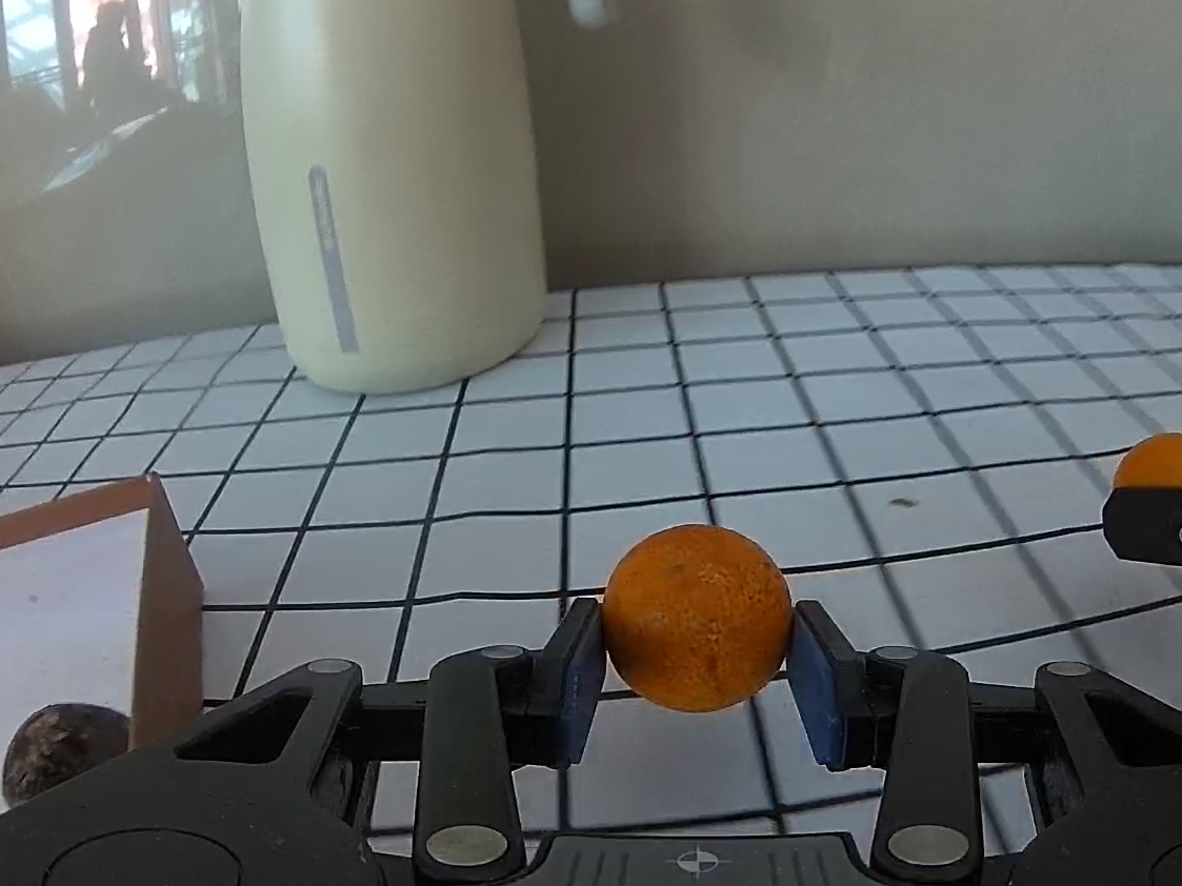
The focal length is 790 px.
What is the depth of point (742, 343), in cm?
36.3
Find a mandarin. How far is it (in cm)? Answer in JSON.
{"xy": [696, 611], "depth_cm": 13.6}
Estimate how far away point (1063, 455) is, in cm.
27.8
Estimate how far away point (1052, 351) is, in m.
0.354
